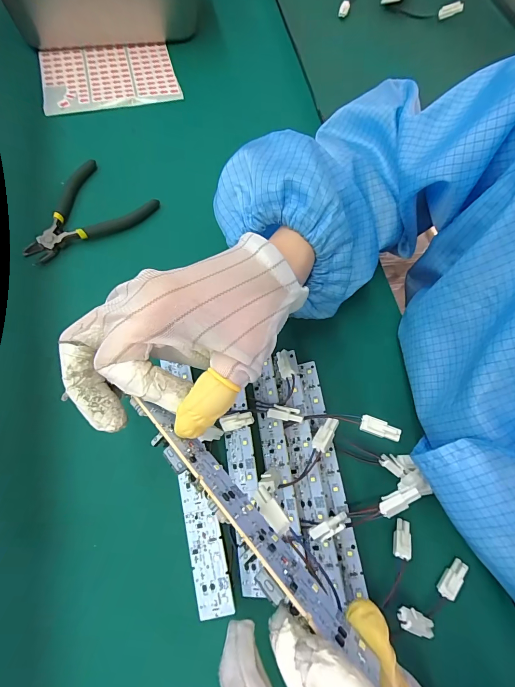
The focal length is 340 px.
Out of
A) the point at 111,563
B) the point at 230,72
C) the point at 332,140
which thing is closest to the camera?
the point at 332,140

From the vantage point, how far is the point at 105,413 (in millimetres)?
167

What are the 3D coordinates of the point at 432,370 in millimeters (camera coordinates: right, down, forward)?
(127, 20, 248)

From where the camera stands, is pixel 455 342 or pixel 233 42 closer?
pixel 455 342

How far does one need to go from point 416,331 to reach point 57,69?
503mm

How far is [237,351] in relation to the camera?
0.517 feet

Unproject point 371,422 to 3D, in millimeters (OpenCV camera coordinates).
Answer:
(77, 54, 231)

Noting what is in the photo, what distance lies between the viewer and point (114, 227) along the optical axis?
330mm

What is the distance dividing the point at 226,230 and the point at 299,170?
0.061 metres

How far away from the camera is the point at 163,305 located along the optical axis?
154 mm

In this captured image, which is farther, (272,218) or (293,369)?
(293,369)

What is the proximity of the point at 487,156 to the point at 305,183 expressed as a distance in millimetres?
122

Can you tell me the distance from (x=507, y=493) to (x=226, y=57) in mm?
549

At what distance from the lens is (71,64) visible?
411mm

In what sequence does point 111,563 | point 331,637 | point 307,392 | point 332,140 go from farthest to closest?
point 111,563 → point 332,140 → point 307,392 → point 331,637

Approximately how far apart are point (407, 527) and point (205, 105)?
0.488 metres

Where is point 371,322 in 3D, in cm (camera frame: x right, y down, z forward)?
(10.2, -1.9, 30.6)

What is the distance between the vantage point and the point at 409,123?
0.253 meters

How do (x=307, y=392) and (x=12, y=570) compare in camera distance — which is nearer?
(x=307, y=392)

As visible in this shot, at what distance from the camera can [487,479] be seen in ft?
0.630

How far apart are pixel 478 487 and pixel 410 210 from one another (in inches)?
7.78

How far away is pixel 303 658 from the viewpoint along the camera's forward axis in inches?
4.28

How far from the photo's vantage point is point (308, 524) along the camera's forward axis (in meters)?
0.236
